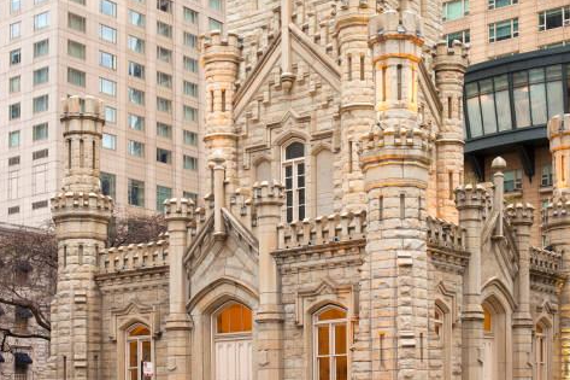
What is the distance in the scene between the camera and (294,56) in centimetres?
3955

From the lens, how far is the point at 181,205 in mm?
37182

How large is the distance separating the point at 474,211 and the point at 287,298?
6.47 meters

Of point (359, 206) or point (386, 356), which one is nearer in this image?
point (386, 356)

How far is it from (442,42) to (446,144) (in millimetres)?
3645

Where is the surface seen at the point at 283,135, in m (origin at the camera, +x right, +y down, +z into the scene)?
(-0.04, -1.87, 39.31)

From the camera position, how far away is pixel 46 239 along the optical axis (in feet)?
193

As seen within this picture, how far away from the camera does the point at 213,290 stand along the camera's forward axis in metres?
36.3

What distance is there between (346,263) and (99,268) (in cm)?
1101

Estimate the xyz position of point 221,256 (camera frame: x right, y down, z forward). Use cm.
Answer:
(-203, 210, 3611)

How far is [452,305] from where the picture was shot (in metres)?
34.2

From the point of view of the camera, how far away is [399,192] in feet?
101

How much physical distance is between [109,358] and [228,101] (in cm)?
997

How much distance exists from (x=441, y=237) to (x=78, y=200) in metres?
13.3

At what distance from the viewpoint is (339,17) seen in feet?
124

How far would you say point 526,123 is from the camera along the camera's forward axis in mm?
76672

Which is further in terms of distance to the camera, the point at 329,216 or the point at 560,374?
the point at 560,374

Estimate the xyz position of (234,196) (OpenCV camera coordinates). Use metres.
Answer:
(-1.61, 0.19, 36.25)

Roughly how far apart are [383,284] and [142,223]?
1501 inches

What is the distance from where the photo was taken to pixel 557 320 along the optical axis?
4145cm

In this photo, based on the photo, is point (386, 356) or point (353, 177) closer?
point (386, 356)
